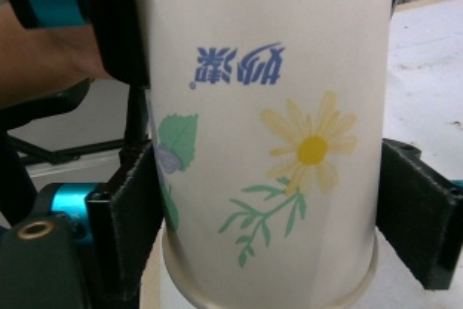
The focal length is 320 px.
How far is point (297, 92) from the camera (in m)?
0.067
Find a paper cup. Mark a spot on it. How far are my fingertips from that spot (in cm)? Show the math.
Where the fingertips would meet: at (265, 196), depth ≈ 11.2 cm
Paper cup: at (267, 66), depth ≈ 6.5 cm
Forward = object depth - fingertip depth = 6.5 - 11.2 = -4.7 cm
Right of the fingertips ≈ -0.3 cm
Down from the fingertips ≈ -2.9 cm
Straight-line distance = √(forward² + right² + down²) = √((-4.7)² + (-0.3)² + (-2.9)²) = 5.5 cm
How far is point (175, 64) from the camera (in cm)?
7.1
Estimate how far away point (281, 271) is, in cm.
8.2
